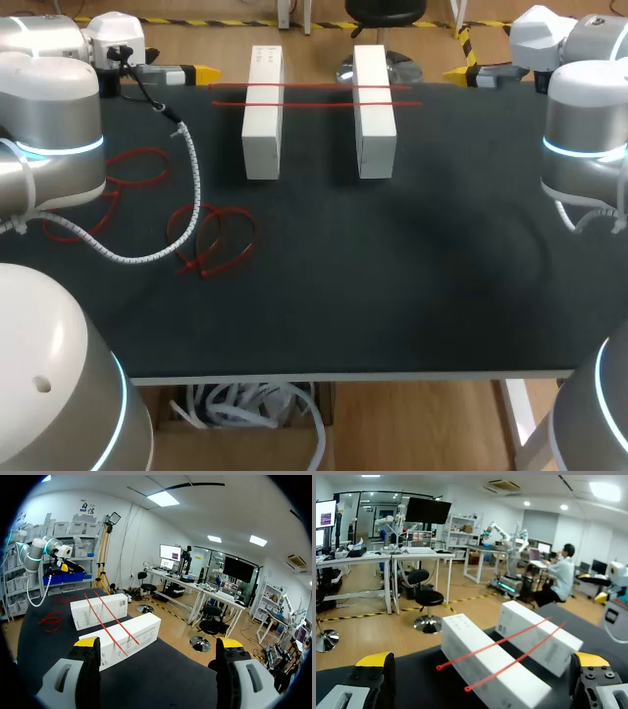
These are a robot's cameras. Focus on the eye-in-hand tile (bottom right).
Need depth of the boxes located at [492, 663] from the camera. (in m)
The distance from the camera to the boxes located at [492, 663] is 0.25 m.

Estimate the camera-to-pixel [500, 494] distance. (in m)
The camera is separated from pixel [500, 494] by 4.25 m.

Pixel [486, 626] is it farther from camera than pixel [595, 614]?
No

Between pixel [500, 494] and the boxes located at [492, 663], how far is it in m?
The boxes located at [492, 663] and pixel [500, 494] are 5.30 m apart.

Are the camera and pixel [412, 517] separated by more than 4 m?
No

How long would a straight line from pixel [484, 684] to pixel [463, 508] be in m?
The real-world distance between pixel [484, 684] and pixel [463, 508] is approximately 5.15 m.

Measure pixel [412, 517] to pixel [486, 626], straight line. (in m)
Pixel [412, 517] and pixel [486, 626] are 1.77 m apart.

